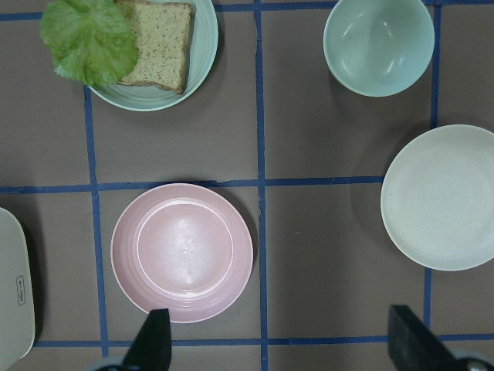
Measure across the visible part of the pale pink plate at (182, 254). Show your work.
Real size: about 20.6 cm
Edge pixels: (115, 229), (249, 275)
Size in pixels = sqrt((249 - 115)^2 + (275 - 229)^2) = 142 px
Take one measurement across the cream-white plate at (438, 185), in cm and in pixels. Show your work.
Real size: about 19.5 cm
Edge pixels: (437, 128), (437, 269)
Size in pixels = 269 - 128 = 141 px
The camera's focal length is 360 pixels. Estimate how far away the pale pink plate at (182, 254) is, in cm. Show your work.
Distance = focal length * real size / size in pixels = 360 * 20.6 / 142 = 52.2 cm
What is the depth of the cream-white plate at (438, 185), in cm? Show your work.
Distance = focal length * real size / size in pixels = 360 * 19.5 / 141 = 49.8 cm
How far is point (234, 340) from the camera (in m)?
0.542
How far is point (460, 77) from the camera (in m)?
0.493
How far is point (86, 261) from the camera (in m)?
0.533
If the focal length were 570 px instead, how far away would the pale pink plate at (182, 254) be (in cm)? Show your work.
Distance = focal length * real size / size in pixels = 570 * 20.6 / 142 = 82.7 cm
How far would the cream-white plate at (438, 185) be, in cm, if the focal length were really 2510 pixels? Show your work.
Distance = focal length * real size / size in pixels = 2510 * 19.5 / 141 = 347.1 cm
